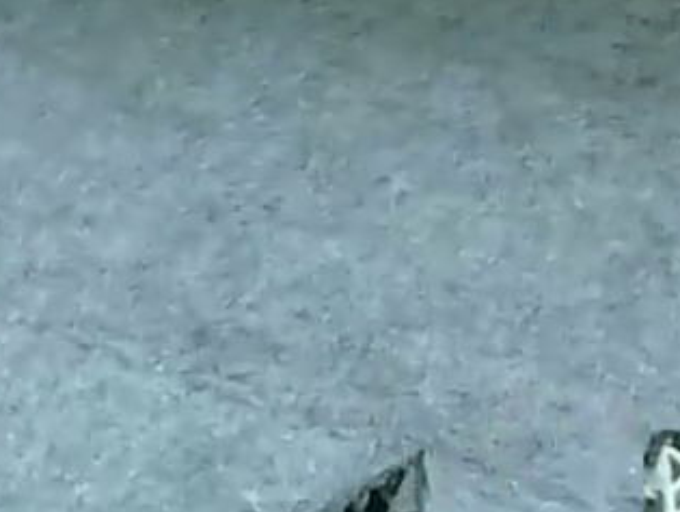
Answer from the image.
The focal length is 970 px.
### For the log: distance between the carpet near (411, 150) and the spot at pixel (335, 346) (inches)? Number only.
2.8

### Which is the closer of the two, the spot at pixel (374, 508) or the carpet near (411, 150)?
spot at pixel (374, 508)

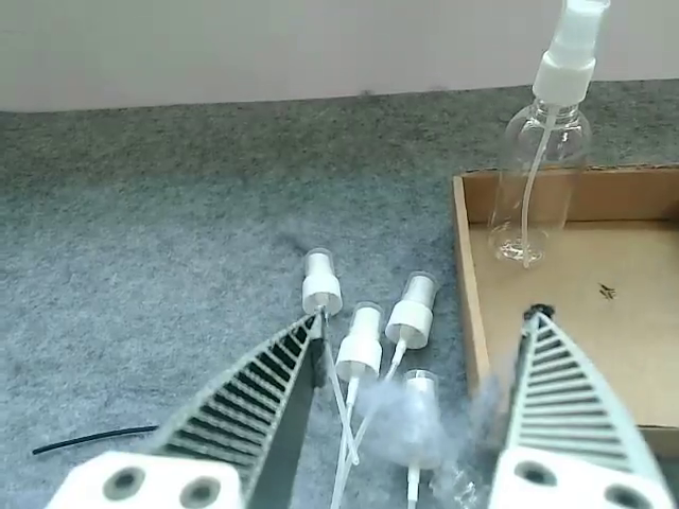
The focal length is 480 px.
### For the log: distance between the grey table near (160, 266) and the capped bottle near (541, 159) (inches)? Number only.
9.5

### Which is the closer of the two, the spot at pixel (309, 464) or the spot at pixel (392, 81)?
spot at pixel (309, 464)

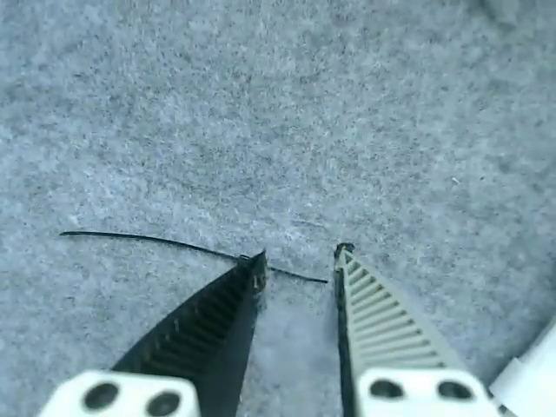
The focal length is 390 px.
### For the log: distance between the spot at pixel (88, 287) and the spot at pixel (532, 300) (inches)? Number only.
7.1

